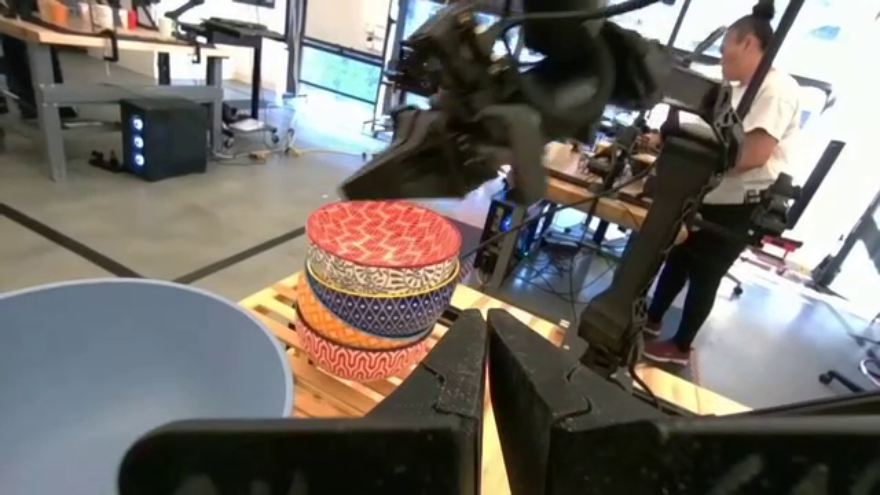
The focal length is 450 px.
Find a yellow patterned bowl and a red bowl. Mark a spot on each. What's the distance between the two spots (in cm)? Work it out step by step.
Yellow patterned bowl: at (316, 315), depth ≈ 33.0 cm
Red bowl: at (389, 234), depth ≈ 34.9 cm
Difference across the image ≈ 8.0 cm
Depth difference = 34.9 − 33.0 = 1.9 cm
Straight-line distance = √(difference across the image² + depth difference²) = √(8.0² + 1.9²) = 8.2 cm
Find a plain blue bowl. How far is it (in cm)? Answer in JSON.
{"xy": [132, 355], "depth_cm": 23.3}
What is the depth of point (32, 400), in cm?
20.1
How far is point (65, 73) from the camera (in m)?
2.87
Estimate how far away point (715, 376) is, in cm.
245.0
